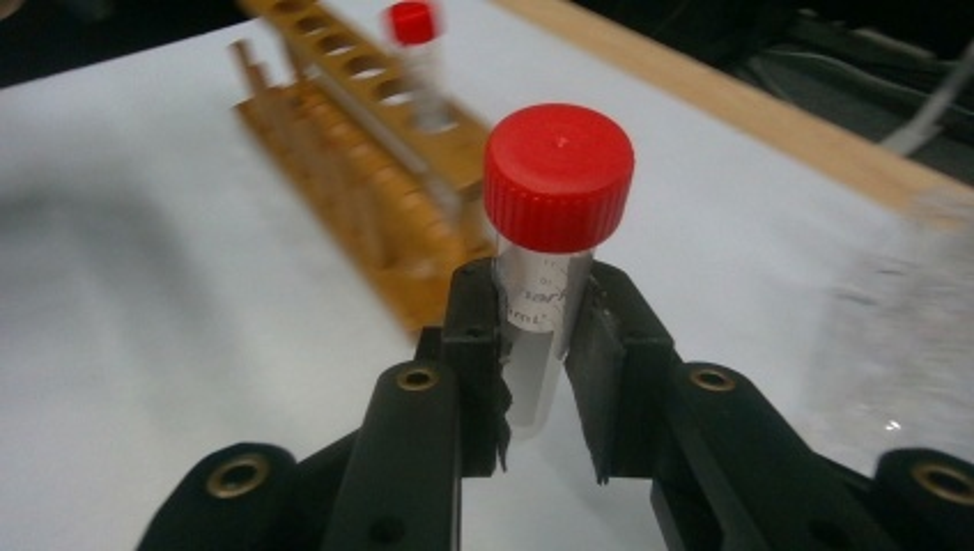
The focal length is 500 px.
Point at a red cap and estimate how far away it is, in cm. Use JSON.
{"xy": [559, 161], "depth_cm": 5.7}
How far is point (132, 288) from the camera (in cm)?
27.1
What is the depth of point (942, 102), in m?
1.259
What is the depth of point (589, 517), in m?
0.198
